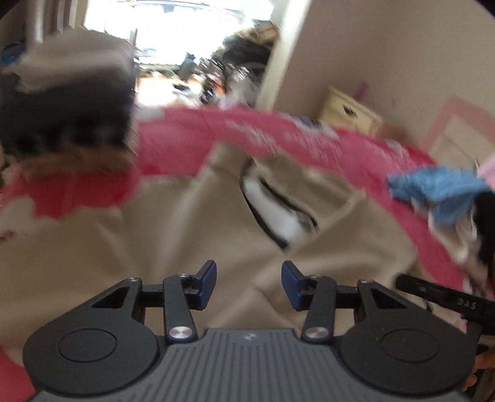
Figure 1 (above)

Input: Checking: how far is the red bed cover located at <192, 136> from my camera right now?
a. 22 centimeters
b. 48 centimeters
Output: b
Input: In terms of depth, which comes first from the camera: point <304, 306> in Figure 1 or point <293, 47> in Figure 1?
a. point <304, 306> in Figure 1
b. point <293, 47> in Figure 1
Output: a
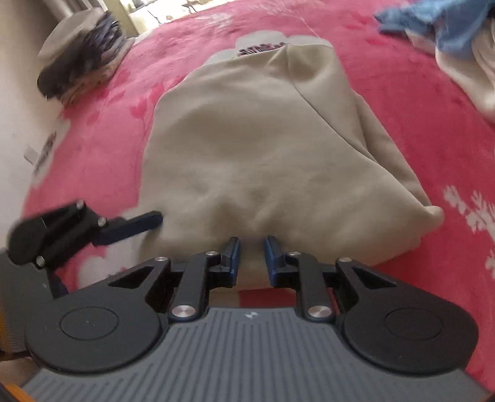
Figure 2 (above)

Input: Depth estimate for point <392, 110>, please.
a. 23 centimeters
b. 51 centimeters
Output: a
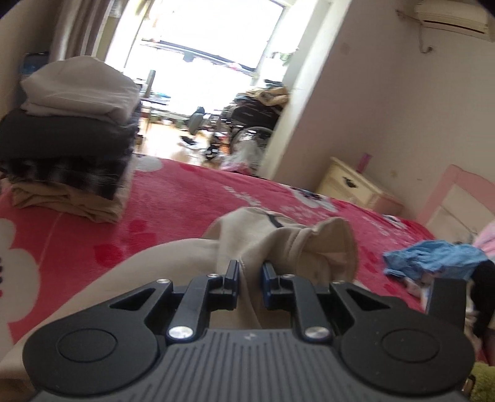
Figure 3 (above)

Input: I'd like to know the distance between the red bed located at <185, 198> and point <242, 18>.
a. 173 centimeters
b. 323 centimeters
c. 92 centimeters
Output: b
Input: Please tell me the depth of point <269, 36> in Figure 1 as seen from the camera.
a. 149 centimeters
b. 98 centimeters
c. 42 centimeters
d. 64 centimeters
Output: a
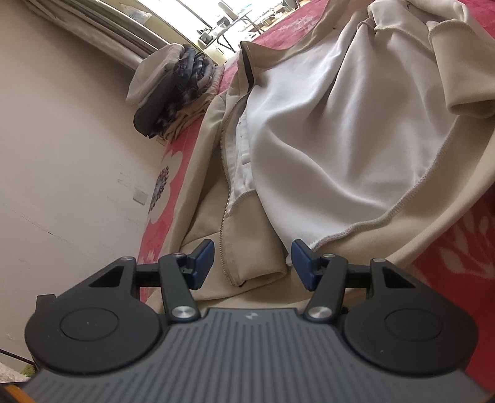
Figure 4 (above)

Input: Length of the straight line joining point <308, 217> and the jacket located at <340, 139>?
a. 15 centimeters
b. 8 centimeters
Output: b
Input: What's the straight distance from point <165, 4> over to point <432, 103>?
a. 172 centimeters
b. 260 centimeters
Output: b
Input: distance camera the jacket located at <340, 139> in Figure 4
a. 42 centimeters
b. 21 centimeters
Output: b
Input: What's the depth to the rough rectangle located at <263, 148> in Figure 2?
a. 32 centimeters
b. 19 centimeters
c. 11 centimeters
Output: b
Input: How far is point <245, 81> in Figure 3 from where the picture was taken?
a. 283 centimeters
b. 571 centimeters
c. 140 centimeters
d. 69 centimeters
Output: a
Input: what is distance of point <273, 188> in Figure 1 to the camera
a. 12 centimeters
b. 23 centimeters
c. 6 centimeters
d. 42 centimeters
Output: d
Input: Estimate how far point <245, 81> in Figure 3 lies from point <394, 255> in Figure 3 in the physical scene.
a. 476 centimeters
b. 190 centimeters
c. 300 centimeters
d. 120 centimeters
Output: c
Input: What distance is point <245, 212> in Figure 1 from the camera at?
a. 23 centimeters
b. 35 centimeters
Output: b
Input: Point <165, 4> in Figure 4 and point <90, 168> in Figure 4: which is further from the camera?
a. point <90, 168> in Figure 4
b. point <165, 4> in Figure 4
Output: b
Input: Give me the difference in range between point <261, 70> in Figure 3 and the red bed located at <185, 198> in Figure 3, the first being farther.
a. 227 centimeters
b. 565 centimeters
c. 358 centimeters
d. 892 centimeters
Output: a
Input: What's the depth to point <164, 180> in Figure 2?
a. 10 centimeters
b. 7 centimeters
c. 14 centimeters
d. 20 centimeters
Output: d
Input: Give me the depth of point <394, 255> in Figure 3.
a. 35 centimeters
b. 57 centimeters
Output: b
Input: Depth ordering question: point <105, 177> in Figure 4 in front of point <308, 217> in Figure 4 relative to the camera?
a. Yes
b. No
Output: b
